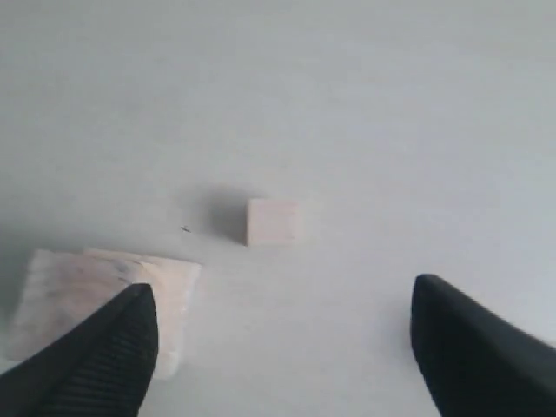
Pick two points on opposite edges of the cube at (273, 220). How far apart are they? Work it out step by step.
Real size ≈ 3.6 cm
Edges: (273, 200), (273, 244)
Size in the image = 244 - 200 = 44 px
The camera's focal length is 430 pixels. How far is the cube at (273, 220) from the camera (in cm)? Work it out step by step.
Distance = focal length * real size / size in the image = 430 * 3.6 / 44 = 35.2 cm
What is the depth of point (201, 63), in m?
0.422
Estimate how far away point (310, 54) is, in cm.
42.7
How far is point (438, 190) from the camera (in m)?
0.400
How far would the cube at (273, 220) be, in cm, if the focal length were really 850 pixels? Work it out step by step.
Distance = focal length * real size / size in the image = 850 * 3.6 / 44 = 69.5 cm
